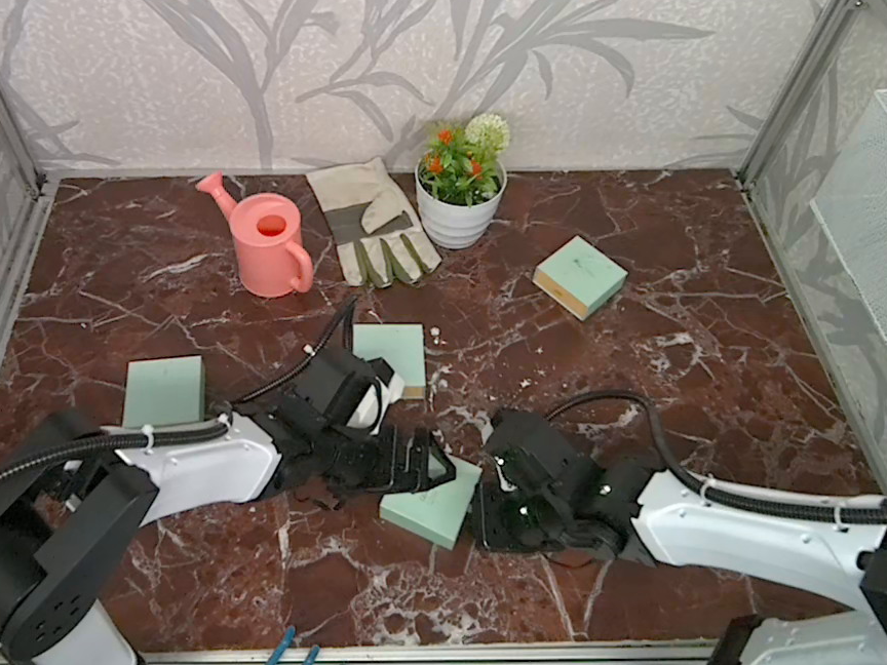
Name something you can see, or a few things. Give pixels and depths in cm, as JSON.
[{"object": "potted plant white pot", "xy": [461, 175], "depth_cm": 102.3}, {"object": "pink watering can", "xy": [272, 261], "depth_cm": 102.3}, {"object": "grey work gloves", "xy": [380, 243], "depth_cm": 112.9}]
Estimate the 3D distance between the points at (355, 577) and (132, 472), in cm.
44.4
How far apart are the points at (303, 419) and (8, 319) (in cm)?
58.7
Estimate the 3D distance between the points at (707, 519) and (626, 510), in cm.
6.9
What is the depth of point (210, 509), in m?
0.889
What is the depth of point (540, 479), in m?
0.688
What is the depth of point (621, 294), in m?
1.082
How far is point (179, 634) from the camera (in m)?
0.803
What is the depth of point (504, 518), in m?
0.767
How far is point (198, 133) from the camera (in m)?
1.215
